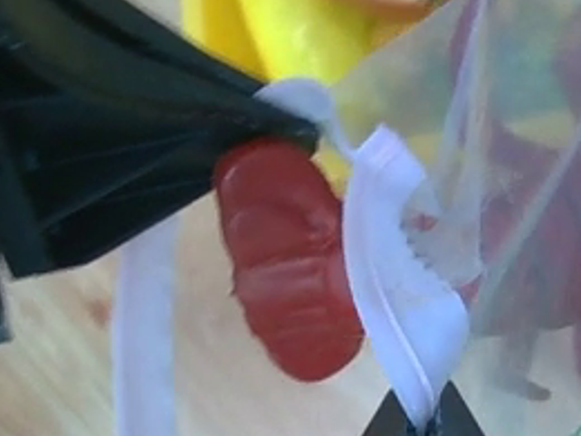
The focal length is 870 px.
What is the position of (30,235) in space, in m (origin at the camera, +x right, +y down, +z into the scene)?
(-0.057, 0.004, 0.206)

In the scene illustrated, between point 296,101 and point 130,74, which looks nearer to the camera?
point 130,74

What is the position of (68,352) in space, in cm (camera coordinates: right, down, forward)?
(-12.0, 7.4, 49.5)

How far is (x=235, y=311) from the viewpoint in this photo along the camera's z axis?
447 mm

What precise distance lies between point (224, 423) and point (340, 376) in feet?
0.23

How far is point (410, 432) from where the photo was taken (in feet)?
0.37

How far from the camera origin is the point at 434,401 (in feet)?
0.40

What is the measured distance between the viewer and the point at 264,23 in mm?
392

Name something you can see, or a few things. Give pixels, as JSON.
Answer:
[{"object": "strip", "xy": [398, 251]}]

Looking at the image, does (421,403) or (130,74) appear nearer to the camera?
(421,403)

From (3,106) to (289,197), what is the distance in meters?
0.07

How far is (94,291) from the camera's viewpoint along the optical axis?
49.0 cm

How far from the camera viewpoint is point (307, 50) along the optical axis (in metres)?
0.38

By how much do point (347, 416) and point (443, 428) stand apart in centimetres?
30.9

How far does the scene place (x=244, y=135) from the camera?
224 mm

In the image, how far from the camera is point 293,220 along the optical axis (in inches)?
8.84

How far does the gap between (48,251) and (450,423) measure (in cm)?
12.9
